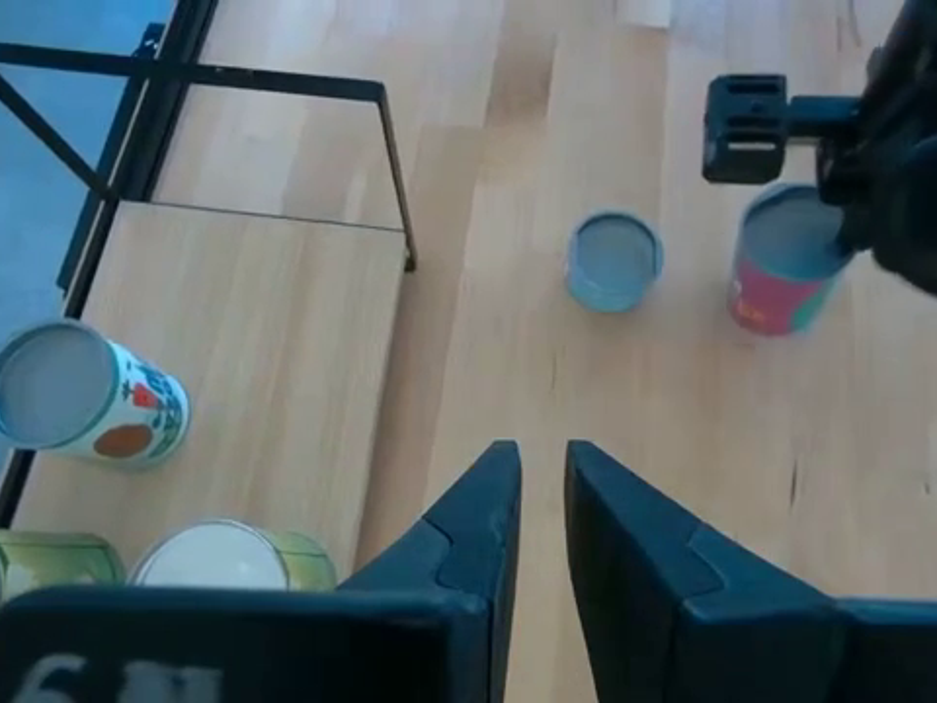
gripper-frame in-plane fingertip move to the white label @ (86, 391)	Left: 20.1 centimeters, down: 6.3 centimeters
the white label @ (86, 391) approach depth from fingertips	18.2 centimeters
